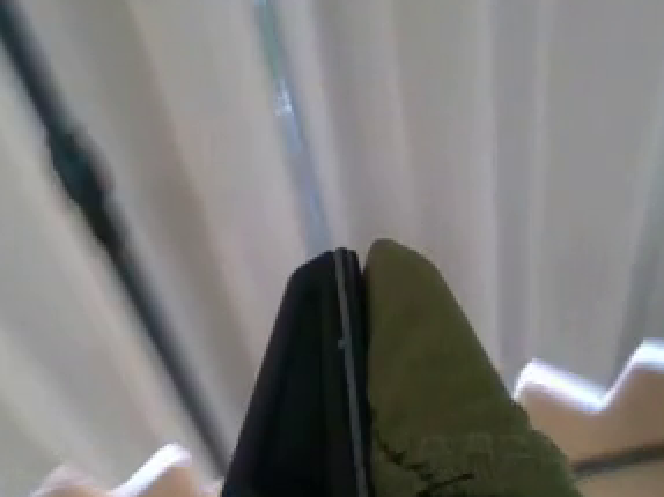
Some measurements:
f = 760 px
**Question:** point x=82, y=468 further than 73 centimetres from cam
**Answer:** yes

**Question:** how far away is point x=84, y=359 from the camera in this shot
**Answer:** approx. 99.6 centimetres

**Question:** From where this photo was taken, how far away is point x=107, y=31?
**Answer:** approx. 68.8 centimetres

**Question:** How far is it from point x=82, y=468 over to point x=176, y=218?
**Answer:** approx. 56.8 centimetres

